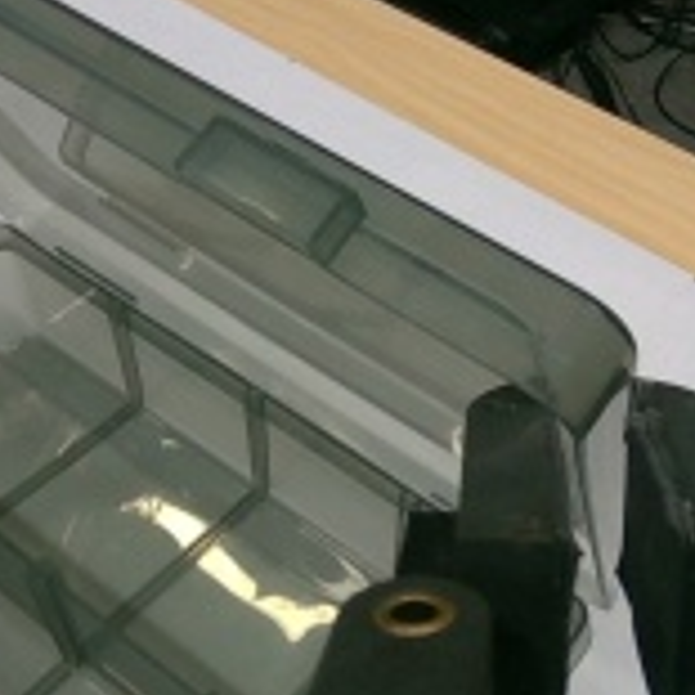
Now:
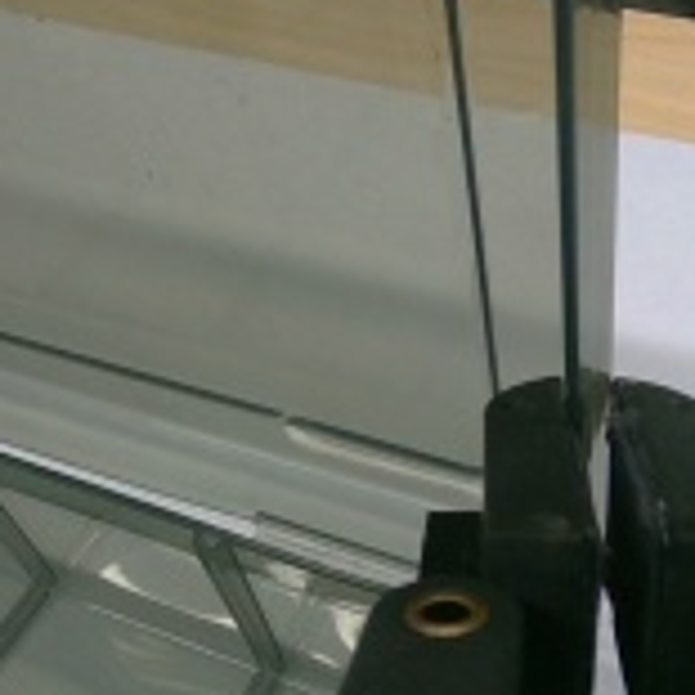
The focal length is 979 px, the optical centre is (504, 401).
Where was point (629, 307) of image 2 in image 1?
hidden
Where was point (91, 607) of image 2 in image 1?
[287, 515]
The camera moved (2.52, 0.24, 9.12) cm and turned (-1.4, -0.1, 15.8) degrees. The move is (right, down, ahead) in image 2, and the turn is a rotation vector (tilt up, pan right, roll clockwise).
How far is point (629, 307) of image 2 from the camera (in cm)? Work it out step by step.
Match in image 1: hidden, so can't triangulate
Depth ≈ 21.7 cm
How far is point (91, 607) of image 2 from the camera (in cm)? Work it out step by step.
Match in image 1: (287, 515)
Lens distortion: small
Corrected for the turn = (287, 515) rotated by (1.4, 0.1, -15.8) degrees = (325, 545)
Shift in x = 325 − 91 = 234 px
Pixels from centre = 325 − 504 = -179 px
Depth = (focal length × move right − pixels from centre × move ahead) ÷ shift = (979 × 2.52 − (-179) × 9.12) ÷ 234 = (2467.08 − (-1632.48)) ÷ 234 = 4099.56 ÷ 234 = 17.5 cm
